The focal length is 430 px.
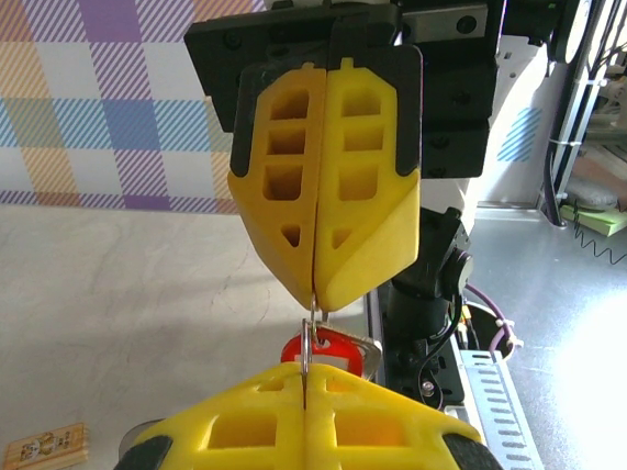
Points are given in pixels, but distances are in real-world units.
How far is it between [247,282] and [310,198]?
1.498ft

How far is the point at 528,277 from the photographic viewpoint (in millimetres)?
564

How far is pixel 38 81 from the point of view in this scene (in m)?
0.69

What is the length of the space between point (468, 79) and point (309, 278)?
0.305ft

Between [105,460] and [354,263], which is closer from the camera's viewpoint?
[354,263]

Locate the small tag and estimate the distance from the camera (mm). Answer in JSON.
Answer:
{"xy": [46, 451], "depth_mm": 339}

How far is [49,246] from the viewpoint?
61.3 cm

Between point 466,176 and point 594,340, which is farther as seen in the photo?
point 594,340

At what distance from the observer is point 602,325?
490 millimetres

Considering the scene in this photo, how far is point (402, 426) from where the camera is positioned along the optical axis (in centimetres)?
6.9

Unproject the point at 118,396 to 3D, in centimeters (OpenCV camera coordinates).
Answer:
(-18.4, 15.2, 40.0)

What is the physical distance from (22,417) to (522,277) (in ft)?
1.88

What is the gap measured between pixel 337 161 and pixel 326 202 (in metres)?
0.01

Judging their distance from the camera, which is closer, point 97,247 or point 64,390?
point 64,390

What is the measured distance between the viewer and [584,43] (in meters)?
0.58

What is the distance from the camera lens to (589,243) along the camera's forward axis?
0.63 m

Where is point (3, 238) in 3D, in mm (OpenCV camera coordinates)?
(-465, 6, 629)

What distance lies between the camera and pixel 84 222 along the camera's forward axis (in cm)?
67.2
